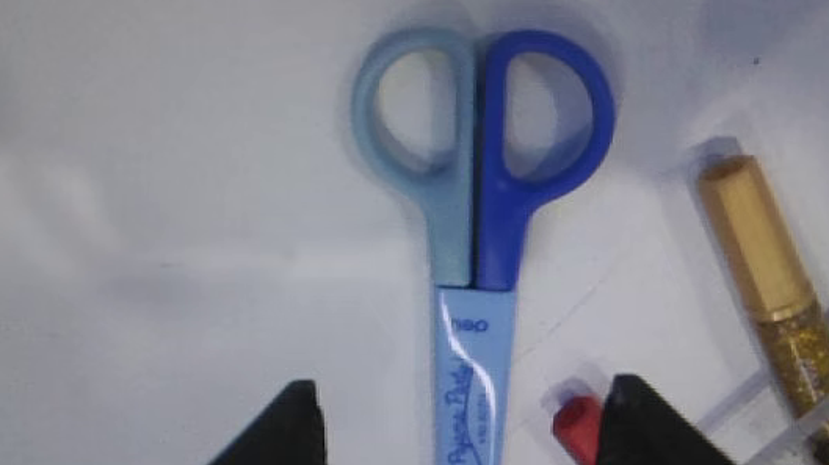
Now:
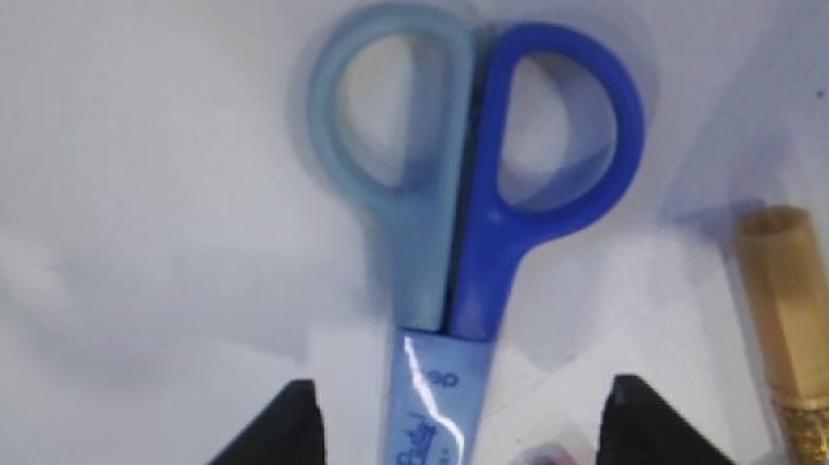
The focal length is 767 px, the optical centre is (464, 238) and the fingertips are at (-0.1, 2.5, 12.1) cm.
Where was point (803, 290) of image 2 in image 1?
[758, 222]
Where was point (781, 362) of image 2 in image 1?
[748, 284]
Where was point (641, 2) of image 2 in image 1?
[603, 6]
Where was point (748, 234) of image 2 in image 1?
[709, 181]
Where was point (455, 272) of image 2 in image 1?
[477, 235]
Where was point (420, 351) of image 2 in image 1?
[455, 304]
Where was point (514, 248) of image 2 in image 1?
[522, 211]
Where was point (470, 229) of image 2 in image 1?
[485, 199]
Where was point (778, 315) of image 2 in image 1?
[740, 244]
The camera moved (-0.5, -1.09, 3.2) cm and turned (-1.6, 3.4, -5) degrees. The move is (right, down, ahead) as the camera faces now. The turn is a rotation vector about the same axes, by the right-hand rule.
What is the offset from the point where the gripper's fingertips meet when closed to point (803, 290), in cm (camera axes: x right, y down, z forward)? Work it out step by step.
In image 1: (758, 222)
Lens distortion: small
With the camera's turn undone = (758, 222) rotated by (1.6, -3.4, 5) degrees = (708, 224)
Shift in x = 708 - 803 = -95 px
Pixels from centre = 708 - 464 = 244 px
Depth = (focal length * move right - pixels from centre * move ahead) / shift = (767 * (-0.5) - 244 * 3.2) / (-95) = (-383.5 - 780.8) / (-95) = -1164.3 / (-95) = 12.3 cm
Right of the camera = (x - centre x) * depth / focal length = (803 - 464) * 12.3 / 767 = 5.4 cm
Down from the camera = (y - centre y) * depth / focal length = (290 - 238) * 12.3 / 767 = 0.8 cm
Offset = (right, down, depth) - fingertips = (5.4, 0.8, 12.3) - (-0.1, 2.5, 12.1) = (5.5, -1.7, 0.2) cm
If I closed now, would that point be between the fingertips? no
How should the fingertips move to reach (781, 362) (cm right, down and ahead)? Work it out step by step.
In image 1: (748, 284)
Lens distortion: small
With the camera's turn undone = (748, 284) rotated by (1.6, -3.4, 5) degrees = (693, 284)
Shift in x = 693 - 781 = -88 px
Pixels from centre = 693 - 464 = 229 px
Depth = (focal length * move right - pixels from centre * move ahead) / shift = (767 * (-0.5) - 229 * 3.2) / (-88) = (-383.5 - 732.8) / (-88) = -1116.3 / (-88) = 12.7 cm
Right of the camera = (x - centre x) * depth / focal length = (781 - 464) * 12.7 / 767 = 5.2 cm
Down from the camera = (y - centre y) * depth / focal length = (362 - 238) * 12.7 / 767 = 2.1 cm
Offset = (right, down, depth) - fingertips = (5.2, 2.1, 12.7) - (-0.1, 2.5, 12.1) = (5.3, -0.4, 0.6) cm
If I closed now, would that point be between the fingertips? no
